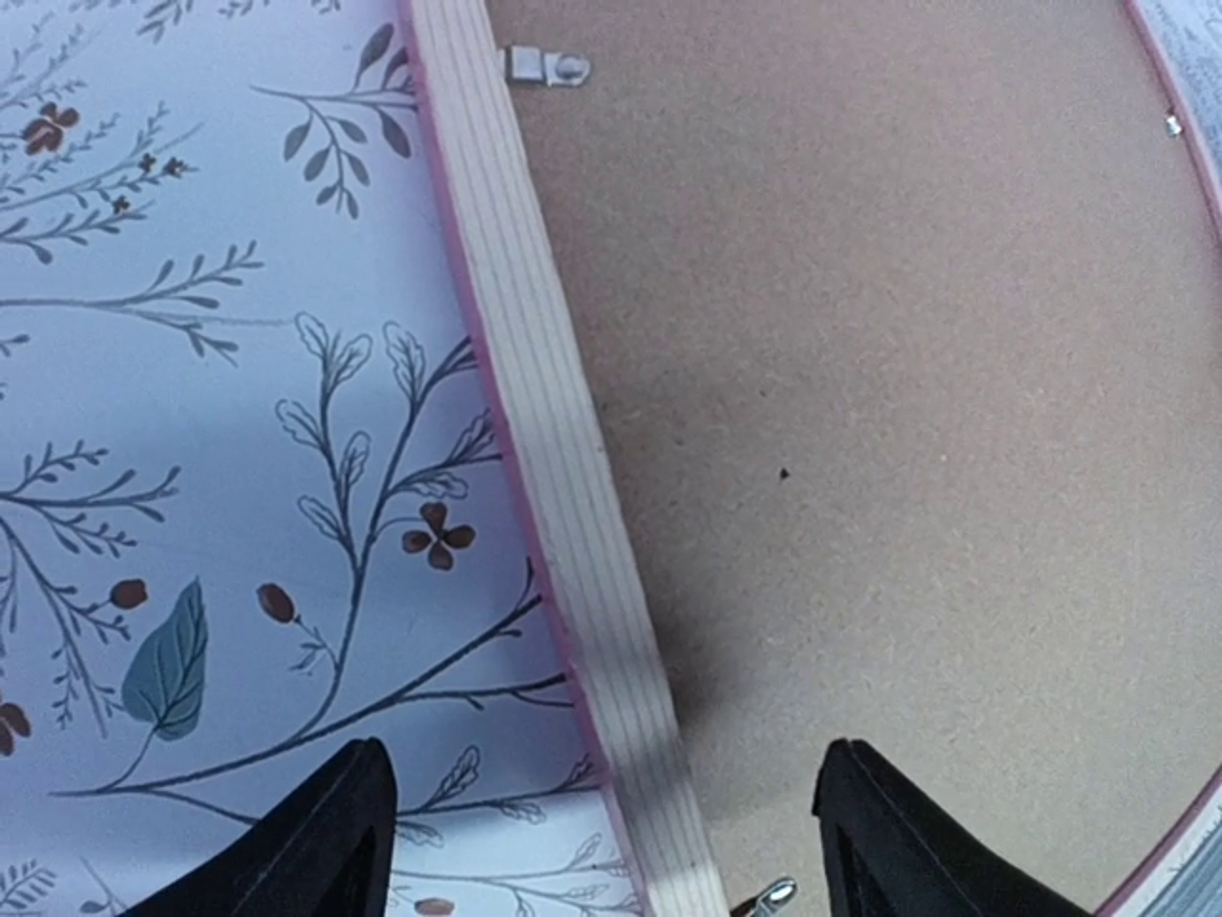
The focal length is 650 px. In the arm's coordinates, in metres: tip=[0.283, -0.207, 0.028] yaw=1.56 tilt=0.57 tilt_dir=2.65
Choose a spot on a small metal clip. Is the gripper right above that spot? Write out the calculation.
Small metal clip: at (527, 65)
Spot straight below the gripper: (589, 752)
Offset right in the picture ≈ -0.009 m
Offset up in the picture ≈ 0.135 m
Picture right, in the arm's axes = (cos(yaw), sin(yaw)) = (cos(1.56), sin(1.56)) = (0.011, 1.000)
Picture up, in the arm's axes = (-sin(yaw), cos(yaw)) = (-1.000, 0.011)
Move = offset right × picture right + offset up × picture up = -0.009 × (0.011, 1.000) + 0.135 × (-1.000, 0.011) = (-0.135, -0.008) m
New position = tip + move = (0.283, -0.207) + (-0.135, -0.008) = (0.148, -0.215) m
Length of the move = √((-0.135)² + (-0.008)²) = 0.135 m
Lined up (within 0.02 m)? 0.135 ≥ 0.02, so no
